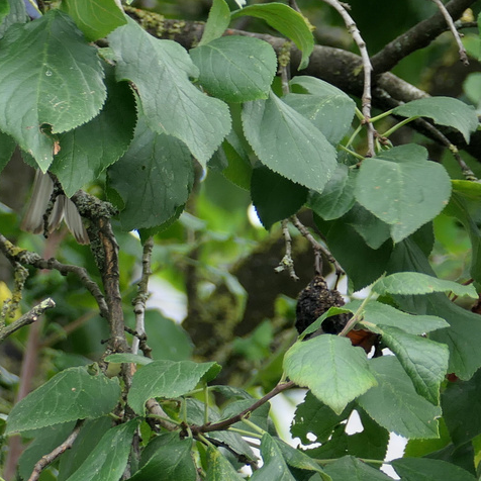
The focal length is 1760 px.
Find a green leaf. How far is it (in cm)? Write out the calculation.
Location: (41, 83)
Edges: (24, 149), (60, 11)
Size in the image = √((60 − 24)² + (149 − 11)²) = 143 px
Physical size ≈ 7.1 cm
Distance from the camera = focal length × physical size ÷ size in the image = 1760 × 7.1 ÷ 143 = 87.4 cm
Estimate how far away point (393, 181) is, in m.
0.964
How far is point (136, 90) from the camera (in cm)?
90.0
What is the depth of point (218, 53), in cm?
95.8
